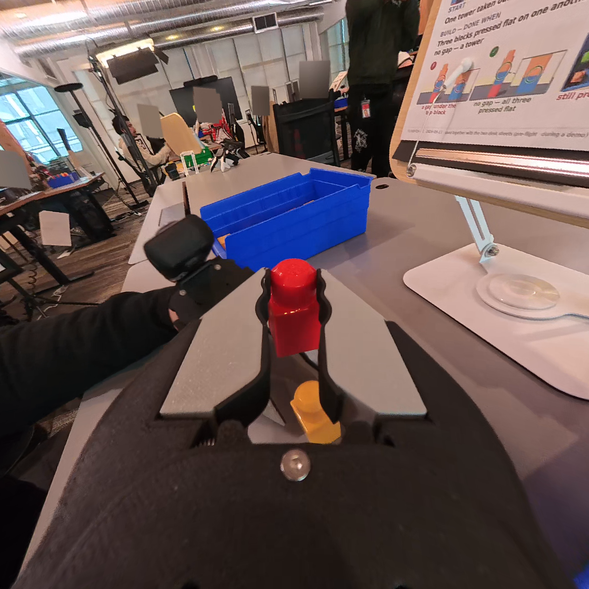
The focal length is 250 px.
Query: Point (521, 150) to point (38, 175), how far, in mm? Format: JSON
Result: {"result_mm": 5157}
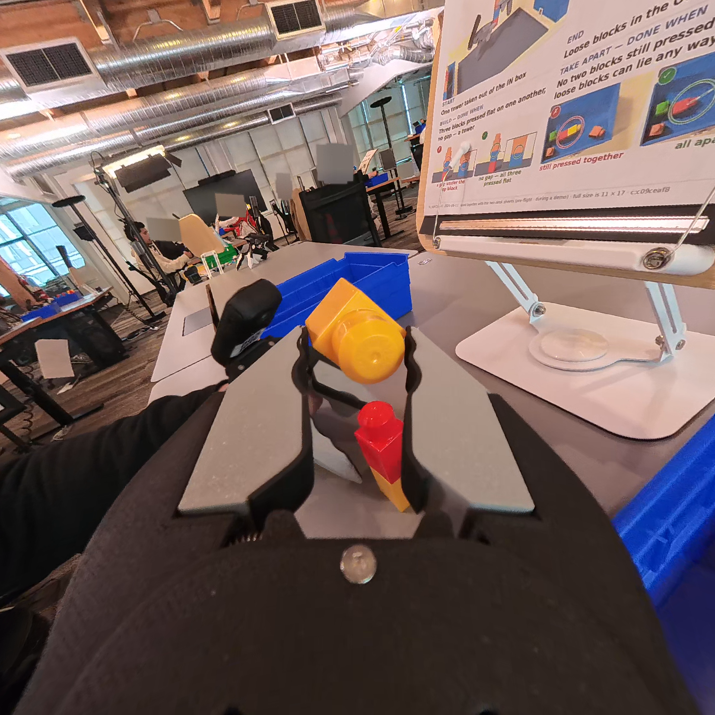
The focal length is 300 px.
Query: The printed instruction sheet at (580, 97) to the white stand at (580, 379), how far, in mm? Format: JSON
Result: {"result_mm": 232}
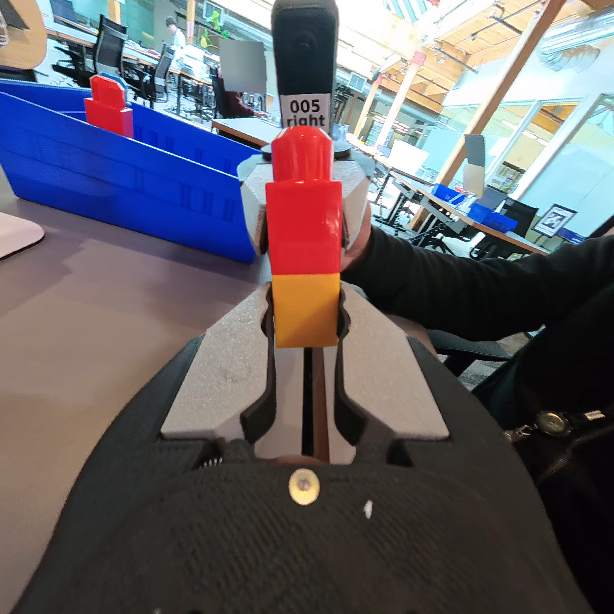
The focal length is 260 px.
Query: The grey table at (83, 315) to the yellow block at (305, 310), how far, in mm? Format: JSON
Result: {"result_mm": 190}
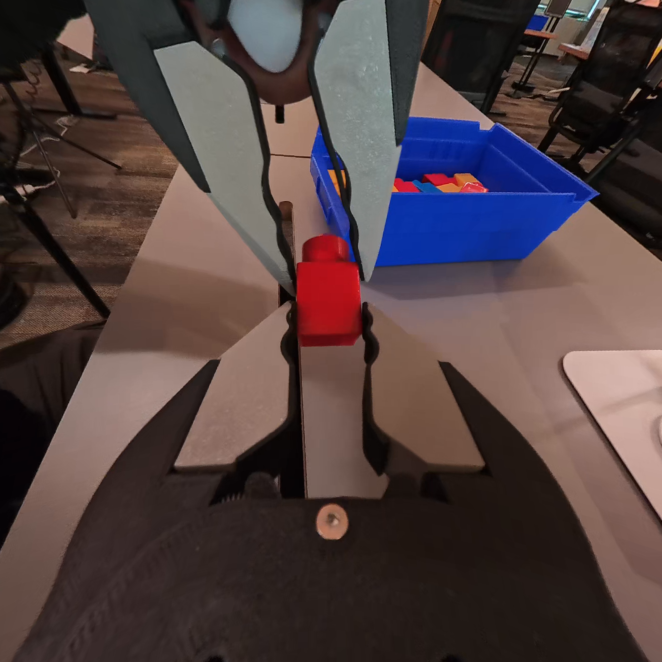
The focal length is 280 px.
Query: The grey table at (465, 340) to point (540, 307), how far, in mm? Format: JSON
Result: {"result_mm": 130}
